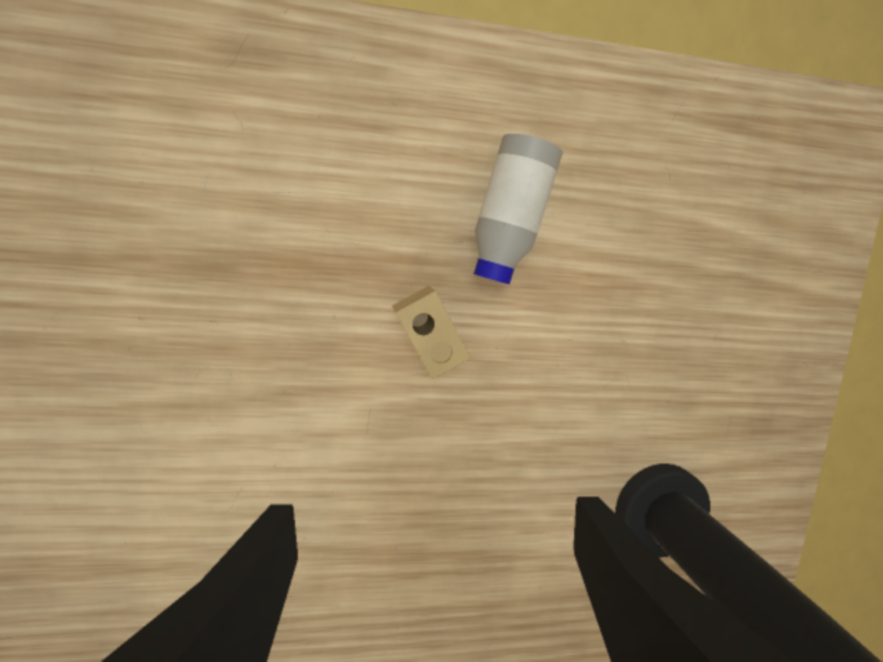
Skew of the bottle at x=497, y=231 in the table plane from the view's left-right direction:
73 degrees
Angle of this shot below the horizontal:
75 degrees
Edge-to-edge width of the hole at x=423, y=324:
1.7 cm
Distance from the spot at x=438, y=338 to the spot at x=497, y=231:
9.2 cm
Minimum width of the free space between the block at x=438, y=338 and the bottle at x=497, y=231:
3.4 cm
